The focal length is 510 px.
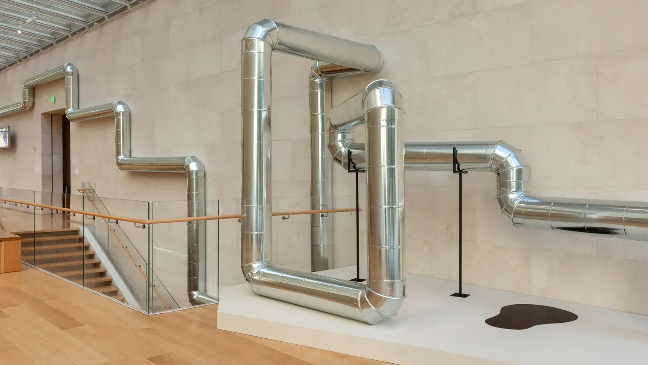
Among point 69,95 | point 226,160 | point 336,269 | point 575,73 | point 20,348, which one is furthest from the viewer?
point 69,95

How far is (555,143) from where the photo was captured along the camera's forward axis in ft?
13.9

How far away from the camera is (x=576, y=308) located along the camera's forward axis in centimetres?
400

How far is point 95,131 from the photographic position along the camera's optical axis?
10680mm

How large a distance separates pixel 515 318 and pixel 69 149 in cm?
1252

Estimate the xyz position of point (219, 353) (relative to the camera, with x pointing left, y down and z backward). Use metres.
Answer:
(0.70, 1.14, -3.42)

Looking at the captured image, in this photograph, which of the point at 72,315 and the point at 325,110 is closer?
the point at 72,315

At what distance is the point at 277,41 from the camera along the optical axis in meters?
4.71

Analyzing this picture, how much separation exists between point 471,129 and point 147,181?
6.15 m

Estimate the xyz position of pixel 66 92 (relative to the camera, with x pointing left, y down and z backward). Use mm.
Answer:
(5610, -1967, -11180)

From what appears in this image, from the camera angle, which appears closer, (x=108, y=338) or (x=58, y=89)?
(x=108, y=338)

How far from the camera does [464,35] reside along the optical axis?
4.80 meters

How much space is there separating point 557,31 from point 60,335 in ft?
14.9

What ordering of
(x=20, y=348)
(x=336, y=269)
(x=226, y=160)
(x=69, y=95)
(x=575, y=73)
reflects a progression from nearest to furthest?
(x=20, y=348), (x=575, y=73), (x=336, y=269), (x=226, y=160), (x=69, y=95)

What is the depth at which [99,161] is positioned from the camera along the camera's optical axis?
34.6 ft

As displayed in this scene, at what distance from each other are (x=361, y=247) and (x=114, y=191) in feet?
20.2

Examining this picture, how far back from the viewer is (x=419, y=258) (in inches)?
206

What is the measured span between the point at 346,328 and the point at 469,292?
4.95ft

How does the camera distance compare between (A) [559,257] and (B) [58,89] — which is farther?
(B) [58,89]

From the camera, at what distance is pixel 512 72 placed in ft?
14.8

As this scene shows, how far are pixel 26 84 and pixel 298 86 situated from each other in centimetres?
974

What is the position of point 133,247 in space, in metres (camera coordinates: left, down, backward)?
(1.79, 0.61, -4.84)

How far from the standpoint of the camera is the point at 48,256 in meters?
6.29
